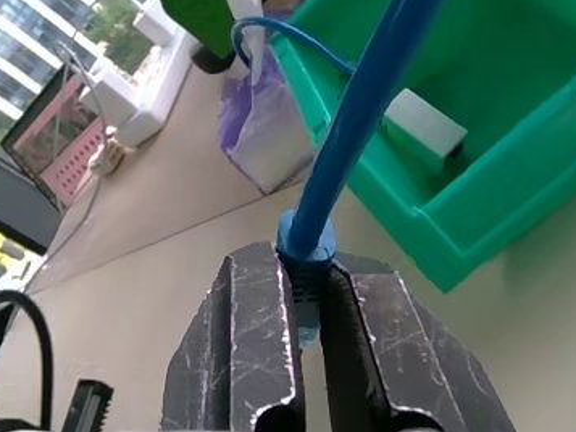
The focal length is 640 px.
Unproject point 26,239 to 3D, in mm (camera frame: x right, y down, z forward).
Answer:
(-435, 39, 1031)

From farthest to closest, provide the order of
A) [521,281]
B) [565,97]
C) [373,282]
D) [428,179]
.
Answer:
1. [428,179]
2. [521,281]
3. [565,97]
4. [373,282]

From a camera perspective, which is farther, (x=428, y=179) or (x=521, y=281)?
(x=428, y=179)

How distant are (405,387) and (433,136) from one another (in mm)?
206

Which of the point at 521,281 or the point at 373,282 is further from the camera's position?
the point at 521,281

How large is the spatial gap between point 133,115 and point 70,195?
26.3 cm

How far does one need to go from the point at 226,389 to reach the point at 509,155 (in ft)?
0.531

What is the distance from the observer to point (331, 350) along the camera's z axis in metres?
0.085

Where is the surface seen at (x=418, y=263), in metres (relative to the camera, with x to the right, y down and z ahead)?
(0.043, 0.016, 0.214)

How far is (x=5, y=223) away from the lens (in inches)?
40.42

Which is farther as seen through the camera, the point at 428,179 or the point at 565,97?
the point at 428,179

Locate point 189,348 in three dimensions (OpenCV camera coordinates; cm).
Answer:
(-1.1, 1.5, 7.1)

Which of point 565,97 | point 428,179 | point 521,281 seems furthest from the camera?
point 428,179

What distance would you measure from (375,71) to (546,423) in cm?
15.8

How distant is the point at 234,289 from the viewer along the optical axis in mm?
80

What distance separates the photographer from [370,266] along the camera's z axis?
0.090m

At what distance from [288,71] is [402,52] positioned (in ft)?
0.682

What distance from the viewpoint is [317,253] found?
0.091 m

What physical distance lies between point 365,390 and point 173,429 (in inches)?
0.81

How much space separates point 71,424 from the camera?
0.219m

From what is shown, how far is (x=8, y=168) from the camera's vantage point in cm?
102.9

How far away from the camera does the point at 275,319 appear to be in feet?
0.241

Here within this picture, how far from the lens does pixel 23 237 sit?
1028 mm
